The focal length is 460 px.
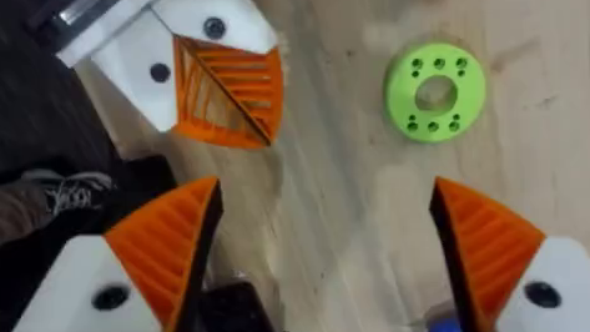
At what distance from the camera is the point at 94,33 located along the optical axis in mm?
211

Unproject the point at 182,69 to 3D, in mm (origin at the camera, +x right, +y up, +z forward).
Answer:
(-57, 50, 239)

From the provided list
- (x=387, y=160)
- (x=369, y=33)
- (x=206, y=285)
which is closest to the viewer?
(x=369, y=33)

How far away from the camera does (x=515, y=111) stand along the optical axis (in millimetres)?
424

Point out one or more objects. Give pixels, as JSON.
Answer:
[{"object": "green ring", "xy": [435, 90]}]

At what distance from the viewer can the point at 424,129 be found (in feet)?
1.352

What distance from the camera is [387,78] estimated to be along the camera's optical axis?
0.407 metres

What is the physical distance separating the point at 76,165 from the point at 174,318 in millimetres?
1379

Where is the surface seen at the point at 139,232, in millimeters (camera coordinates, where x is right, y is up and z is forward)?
(-49, -21, 145)

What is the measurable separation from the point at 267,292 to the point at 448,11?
0.343 meters

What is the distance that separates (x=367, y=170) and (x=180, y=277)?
0.341 meters

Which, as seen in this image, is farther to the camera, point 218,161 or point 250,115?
point 218,161

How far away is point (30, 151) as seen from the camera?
1337mm

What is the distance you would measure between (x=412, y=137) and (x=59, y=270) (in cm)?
34.1

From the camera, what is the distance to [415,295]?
0.511 metres

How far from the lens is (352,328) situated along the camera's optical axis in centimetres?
53.1

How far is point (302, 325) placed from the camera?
0.530 meters

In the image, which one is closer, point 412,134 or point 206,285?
point 412,134
